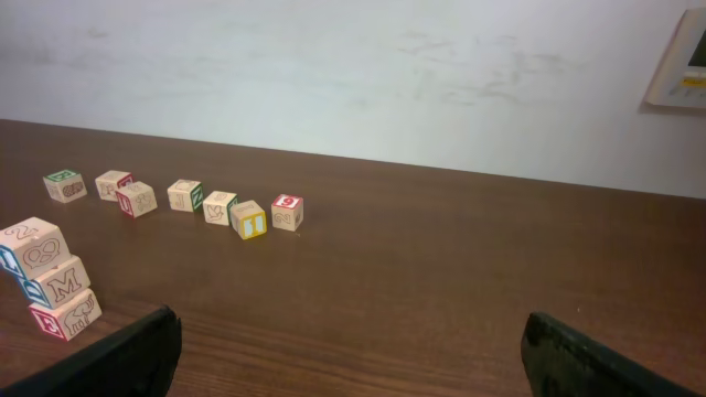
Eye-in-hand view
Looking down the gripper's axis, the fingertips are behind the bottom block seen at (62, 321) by 0.135 metres.
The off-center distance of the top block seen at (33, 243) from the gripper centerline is 0.223 metres to the left.
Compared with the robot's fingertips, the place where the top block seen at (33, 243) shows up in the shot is higher.
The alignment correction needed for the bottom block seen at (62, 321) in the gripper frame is 0.222 metres to the left and 0.129 metres down.
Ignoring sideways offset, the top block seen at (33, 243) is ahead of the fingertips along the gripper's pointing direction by 0.140 metres.
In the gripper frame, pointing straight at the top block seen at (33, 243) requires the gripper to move down.
